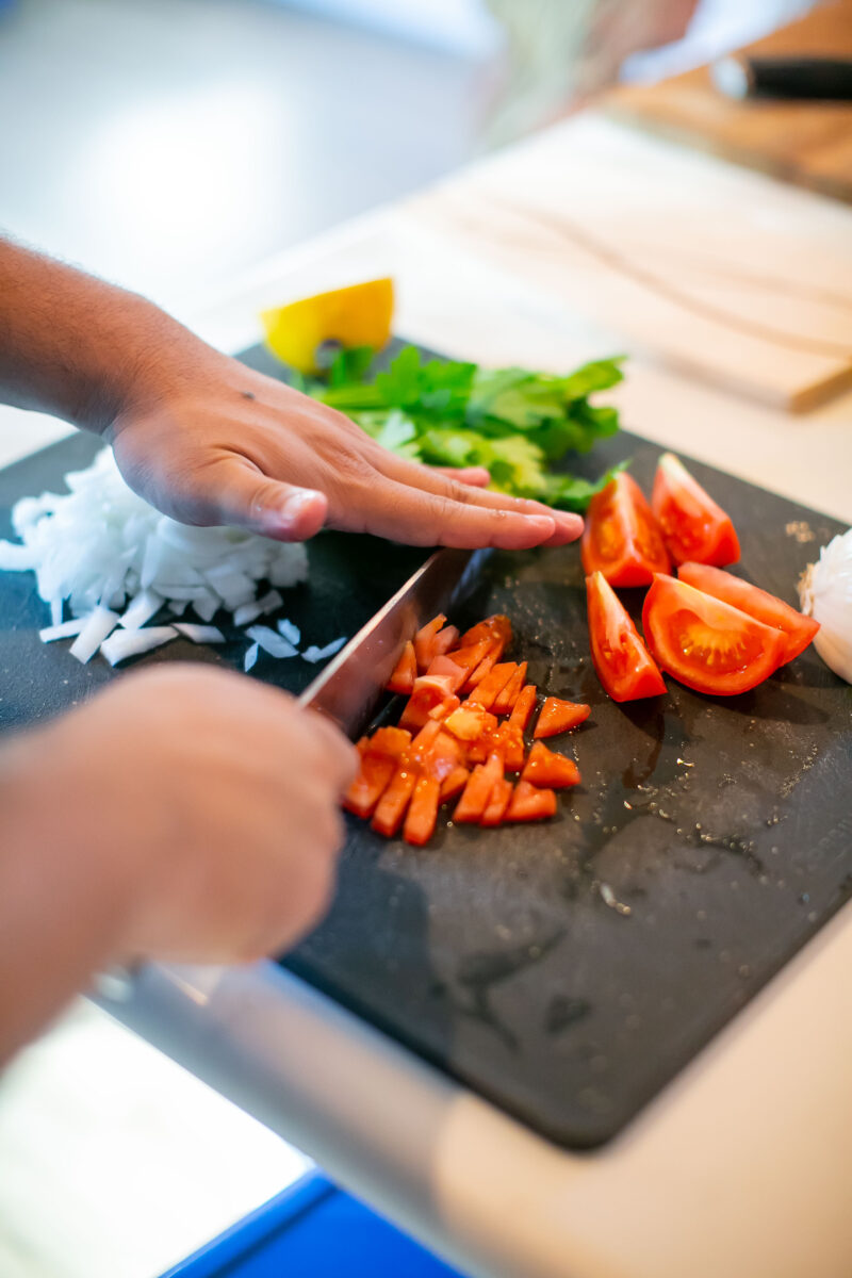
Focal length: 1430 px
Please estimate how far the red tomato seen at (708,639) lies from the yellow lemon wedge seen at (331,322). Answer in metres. 0.260 m
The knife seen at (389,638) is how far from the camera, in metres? 0.535 m
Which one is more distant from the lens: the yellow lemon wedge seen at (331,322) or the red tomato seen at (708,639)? the yellow lemon wedge
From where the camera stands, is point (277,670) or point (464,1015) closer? point (464,1015)
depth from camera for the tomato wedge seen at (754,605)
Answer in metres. 0.566 m
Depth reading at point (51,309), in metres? 0.573 m
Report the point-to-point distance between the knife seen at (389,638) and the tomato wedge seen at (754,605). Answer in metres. 0.148 m
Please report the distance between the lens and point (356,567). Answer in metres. 0.609 m
